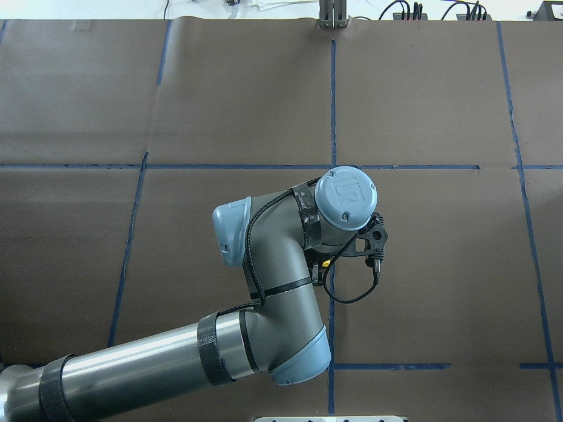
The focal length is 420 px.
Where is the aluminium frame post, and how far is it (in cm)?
(326, 10), 98.7 cm
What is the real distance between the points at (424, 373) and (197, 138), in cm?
67.0
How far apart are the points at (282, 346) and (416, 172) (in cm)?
53.6
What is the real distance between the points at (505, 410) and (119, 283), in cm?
74.1
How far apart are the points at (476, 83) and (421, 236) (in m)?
0.40
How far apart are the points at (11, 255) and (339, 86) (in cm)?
75.5
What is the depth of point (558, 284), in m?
0.81
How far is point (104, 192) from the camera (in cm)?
87.0
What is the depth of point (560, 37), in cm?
102.7
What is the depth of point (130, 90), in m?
0.97
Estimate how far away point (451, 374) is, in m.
0.76
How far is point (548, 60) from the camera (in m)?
1.00
